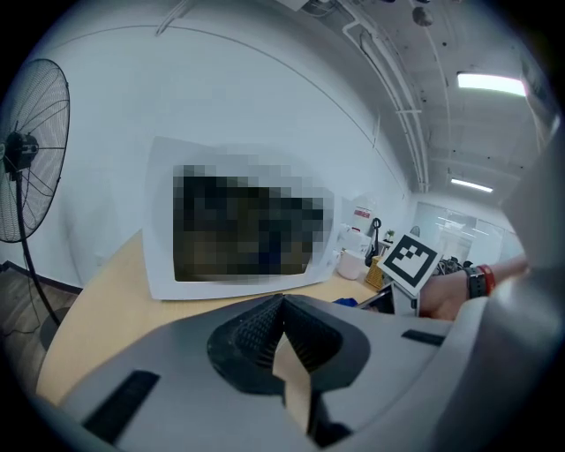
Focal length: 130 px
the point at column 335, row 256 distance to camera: 33.7 cm.
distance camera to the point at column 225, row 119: 68.9 cm.
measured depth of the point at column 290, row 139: 95.8 cm.
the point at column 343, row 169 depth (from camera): 135.5 cm.
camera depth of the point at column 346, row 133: 125.5 cm.
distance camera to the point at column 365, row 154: 150.5 cm.
